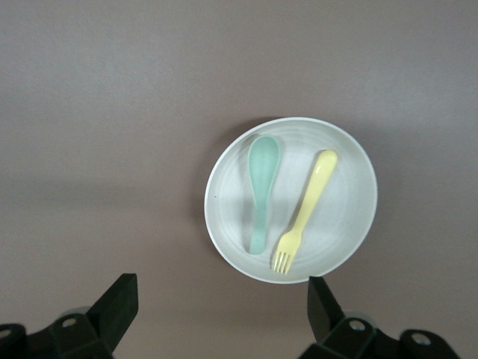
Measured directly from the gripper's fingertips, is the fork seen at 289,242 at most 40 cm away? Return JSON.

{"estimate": true}

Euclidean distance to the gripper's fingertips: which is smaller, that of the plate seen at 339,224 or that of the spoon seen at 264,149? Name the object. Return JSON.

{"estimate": "spoon"}

